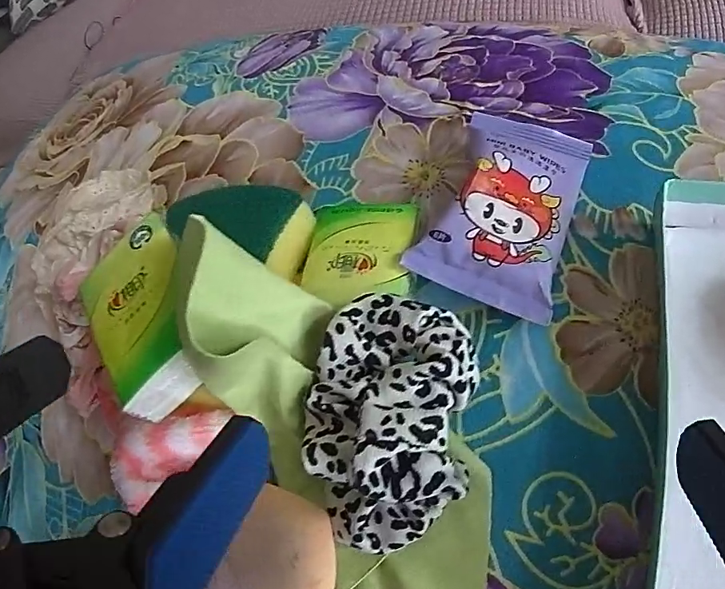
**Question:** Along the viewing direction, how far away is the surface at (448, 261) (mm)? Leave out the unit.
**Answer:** 191

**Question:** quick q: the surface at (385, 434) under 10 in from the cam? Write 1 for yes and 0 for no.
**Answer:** 1

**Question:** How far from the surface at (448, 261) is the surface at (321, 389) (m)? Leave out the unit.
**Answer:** 0.07

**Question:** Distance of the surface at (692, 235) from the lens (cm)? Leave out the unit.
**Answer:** 18

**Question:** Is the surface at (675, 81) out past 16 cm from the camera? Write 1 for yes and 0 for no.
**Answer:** 1

